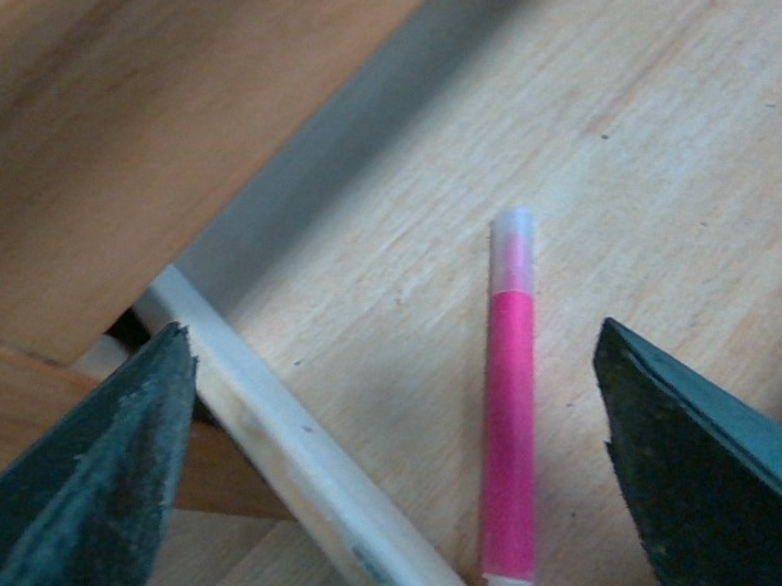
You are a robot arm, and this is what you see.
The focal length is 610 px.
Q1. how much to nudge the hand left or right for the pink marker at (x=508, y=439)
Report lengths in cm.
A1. Right by 5.2cm.

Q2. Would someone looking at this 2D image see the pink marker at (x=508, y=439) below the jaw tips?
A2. Yes.

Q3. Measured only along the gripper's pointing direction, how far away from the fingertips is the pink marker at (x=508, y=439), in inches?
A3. 2.4in.

